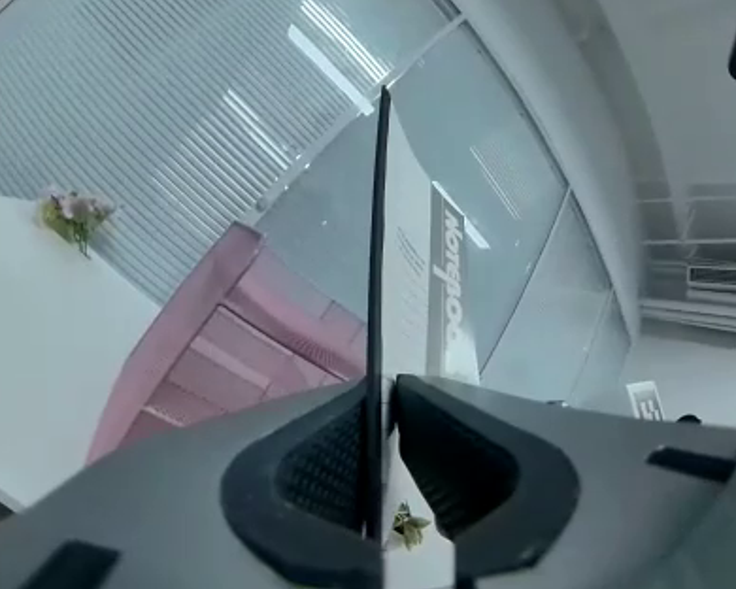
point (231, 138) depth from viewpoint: 63.5 centimeters.
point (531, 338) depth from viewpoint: 131.1 centimeters.
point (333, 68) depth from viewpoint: 69.5 centimeters.
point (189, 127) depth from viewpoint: 58.2 centimeters.
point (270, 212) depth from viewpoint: 72.2 centimeters.
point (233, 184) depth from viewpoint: 66.8 centimeters.
